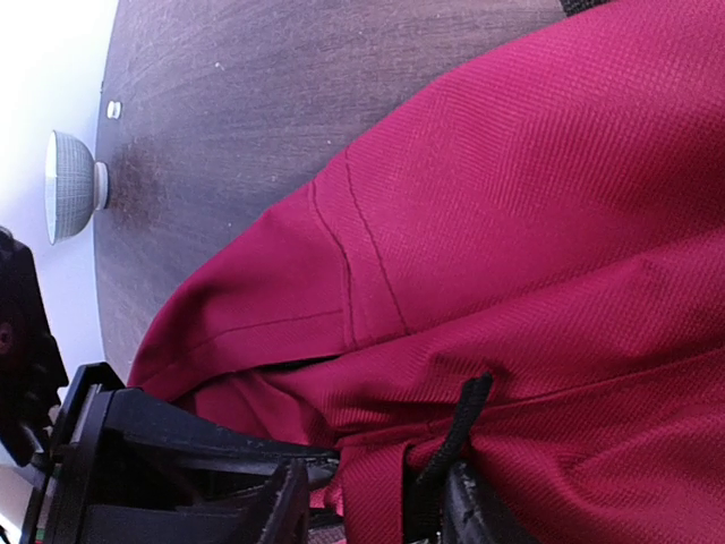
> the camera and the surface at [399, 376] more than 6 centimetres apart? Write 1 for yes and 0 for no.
1
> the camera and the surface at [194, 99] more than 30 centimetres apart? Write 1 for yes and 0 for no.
0
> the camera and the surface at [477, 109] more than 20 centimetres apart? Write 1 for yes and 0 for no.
0
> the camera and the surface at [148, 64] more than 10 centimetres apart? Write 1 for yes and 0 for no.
1
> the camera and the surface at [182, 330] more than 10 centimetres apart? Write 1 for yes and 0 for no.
1
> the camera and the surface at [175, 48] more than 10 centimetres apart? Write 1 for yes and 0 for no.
1
